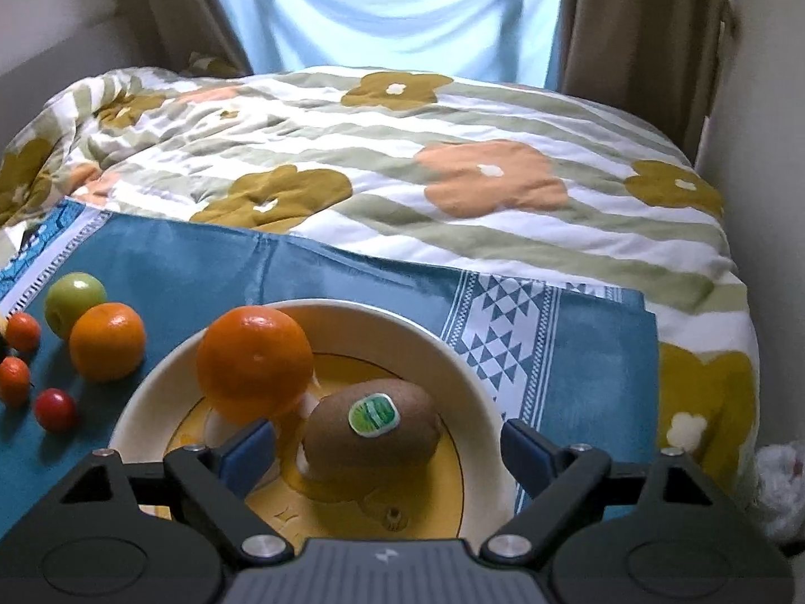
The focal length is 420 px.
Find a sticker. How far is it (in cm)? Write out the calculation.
Position in the image: (374, 415)
Edge pixels: (351, 427), (394, 405)
Apparent size = √((394 − 351)² + (427 − 405)²) = 48 px
Real size ≈ 2.1 cm
Depth = focal length × real size ÷ apparent size = 420 × 2.1 ÷ 48 = 18.4 cm
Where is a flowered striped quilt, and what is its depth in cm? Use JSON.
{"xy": [418, 167], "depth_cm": 72.0}
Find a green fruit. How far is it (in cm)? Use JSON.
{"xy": [72, 293], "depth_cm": 24.6}
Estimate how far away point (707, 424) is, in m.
0.360
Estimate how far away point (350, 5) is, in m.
1.163
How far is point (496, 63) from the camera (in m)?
1.199
